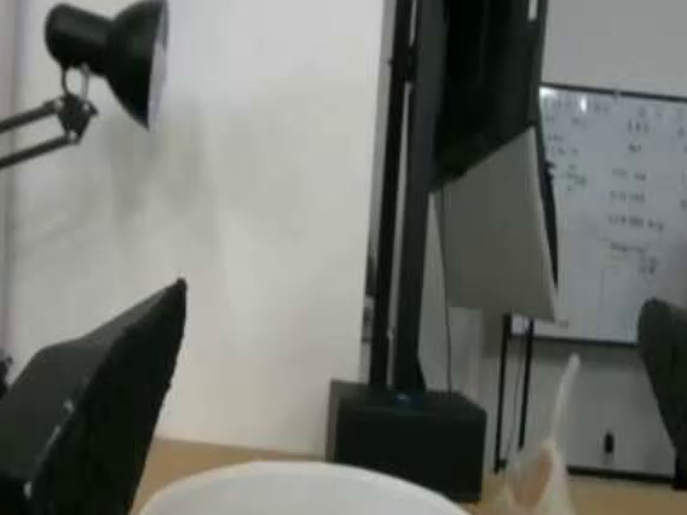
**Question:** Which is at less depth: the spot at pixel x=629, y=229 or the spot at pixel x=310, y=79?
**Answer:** Looks like the spot at pixel x=310, y=79.

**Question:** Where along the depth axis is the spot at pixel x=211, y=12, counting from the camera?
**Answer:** Close to 909 millimetres.

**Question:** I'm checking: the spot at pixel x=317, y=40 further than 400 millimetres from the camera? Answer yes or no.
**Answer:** yes

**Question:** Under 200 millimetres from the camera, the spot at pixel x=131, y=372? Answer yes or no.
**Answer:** yes

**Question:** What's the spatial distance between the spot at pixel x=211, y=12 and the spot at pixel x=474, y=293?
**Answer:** The distance is about 1523 millimetres.

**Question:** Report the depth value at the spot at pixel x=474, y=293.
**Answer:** It's about 2211 millimetres away.

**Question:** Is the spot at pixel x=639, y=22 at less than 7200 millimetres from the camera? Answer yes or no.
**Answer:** yes

